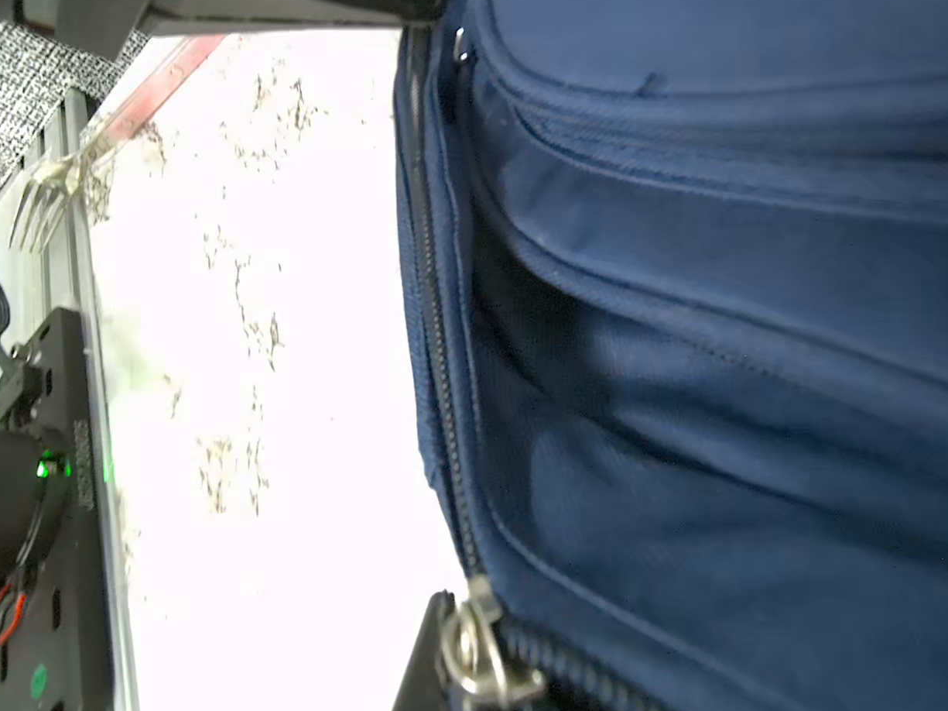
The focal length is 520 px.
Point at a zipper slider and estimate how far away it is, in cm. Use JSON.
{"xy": [495, 685], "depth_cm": 7.0}
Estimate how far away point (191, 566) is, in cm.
19.7
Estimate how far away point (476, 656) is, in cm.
7.5
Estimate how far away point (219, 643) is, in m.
0.179
